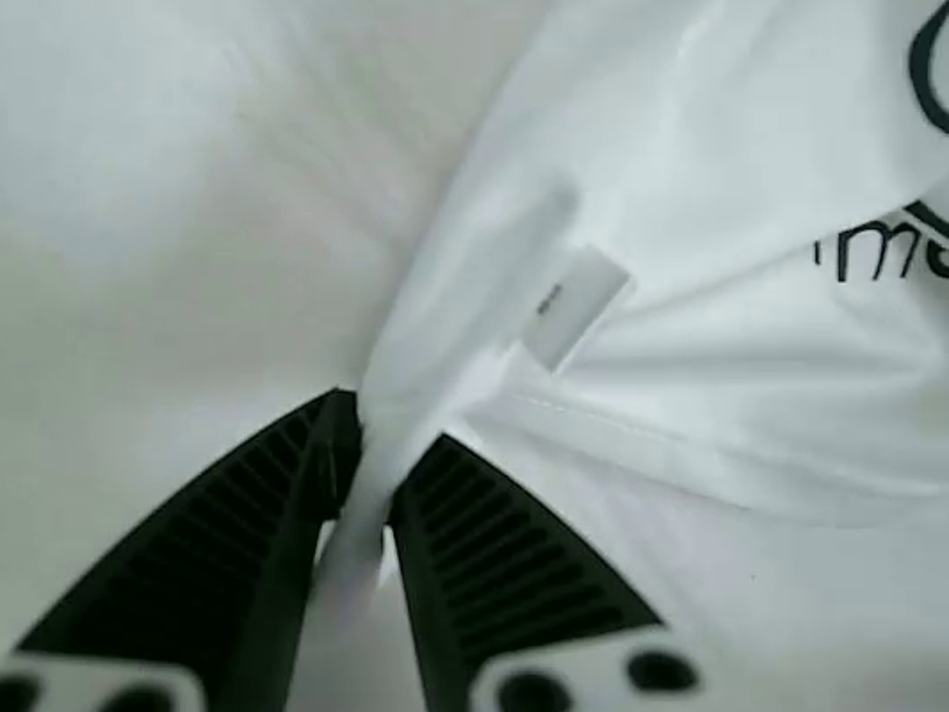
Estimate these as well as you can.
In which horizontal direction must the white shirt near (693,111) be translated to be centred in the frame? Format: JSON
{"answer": "left"}
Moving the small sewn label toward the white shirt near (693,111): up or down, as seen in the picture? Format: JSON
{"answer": "up"}
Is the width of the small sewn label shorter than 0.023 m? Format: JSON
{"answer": true}
